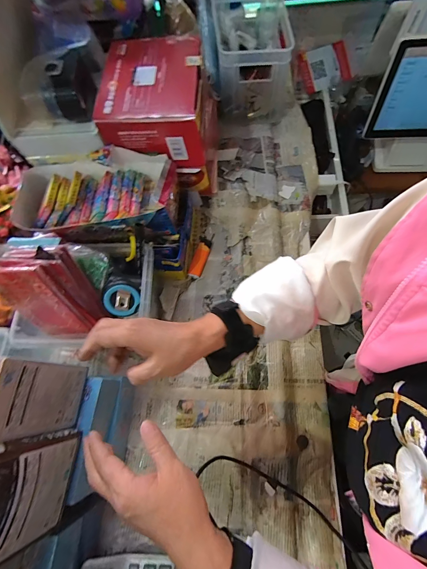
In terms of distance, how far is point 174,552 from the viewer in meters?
0.226

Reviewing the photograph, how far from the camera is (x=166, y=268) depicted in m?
0.508

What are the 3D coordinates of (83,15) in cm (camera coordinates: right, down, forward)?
(-20.6, -43.2, 47.4)

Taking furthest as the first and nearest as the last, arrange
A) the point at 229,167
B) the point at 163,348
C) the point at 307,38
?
the point at 307,38 → the point at 229,167 → the point at 163,348

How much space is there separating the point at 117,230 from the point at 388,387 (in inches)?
16.60

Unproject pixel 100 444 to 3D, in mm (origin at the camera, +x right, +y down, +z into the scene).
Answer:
(-114, 166, 290)

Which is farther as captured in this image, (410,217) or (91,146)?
(91,146)

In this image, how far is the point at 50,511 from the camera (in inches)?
12.35

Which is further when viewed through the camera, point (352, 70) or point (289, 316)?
point (352, 70)

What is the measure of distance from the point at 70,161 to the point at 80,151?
33 millimetres

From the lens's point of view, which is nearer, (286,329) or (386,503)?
(386,503)

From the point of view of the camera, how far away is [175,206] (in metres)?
0.459

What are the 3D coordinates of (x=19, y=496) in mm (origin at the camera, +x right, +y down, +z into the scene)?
(-178, 198, 267)

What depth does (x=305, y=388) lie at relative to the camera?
0.473 metres

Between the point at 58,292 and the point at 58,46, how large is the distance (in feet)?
1.157

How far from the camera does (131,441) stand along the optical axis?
18.12 inches

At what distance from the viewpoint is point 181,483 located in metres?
0.248

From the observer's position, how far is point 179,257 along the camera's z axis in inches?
19.27

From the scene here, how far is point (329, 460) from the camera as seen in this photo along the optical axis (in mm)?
431

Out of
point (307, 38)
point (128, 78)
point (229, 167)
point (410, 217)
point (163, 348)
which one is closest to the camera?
point (410, 217)

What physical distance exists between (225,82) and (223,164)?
0.535 ft

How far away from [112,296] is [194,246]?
0.679 feet

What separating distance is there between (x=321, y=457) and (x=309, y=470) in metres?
0.028
